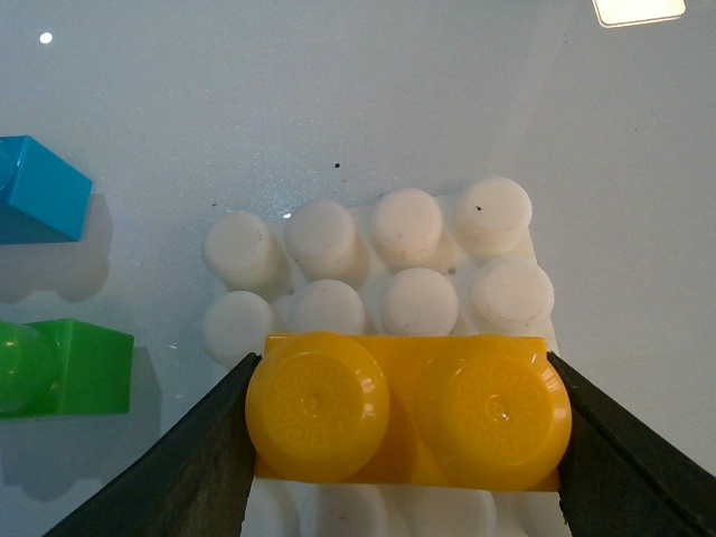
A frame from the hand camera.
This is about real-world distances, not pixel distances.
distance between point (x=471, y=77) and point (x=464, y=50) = 0.017 m
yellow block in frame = yes
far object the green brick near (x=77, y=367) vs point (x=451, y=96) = point (x=451, y=96)
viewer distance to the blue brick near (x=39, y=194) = 0.179 m
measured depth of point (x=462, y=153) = 0.197 m
